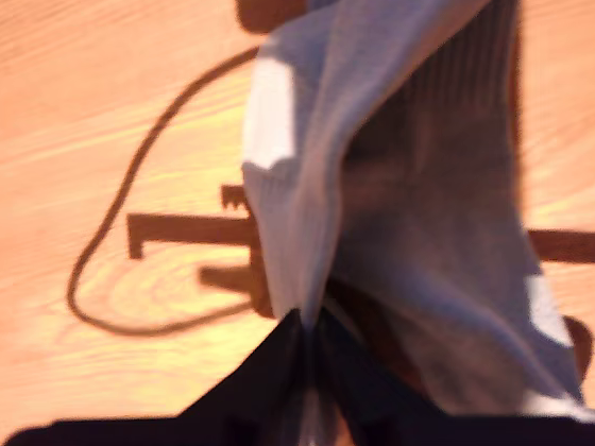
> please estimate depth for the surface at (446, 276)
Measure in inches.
about 6.6 in
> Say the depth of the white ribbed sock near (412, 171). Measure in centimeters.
about 16.7 cm
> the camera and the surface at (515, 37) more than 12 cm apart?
yes
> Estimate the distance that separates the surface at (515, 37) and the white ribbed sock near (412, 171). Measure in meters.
about 0.053 m
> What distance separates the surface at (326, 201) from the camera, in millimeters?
about 144 mm
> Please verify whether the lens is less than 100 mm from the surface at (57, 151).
no
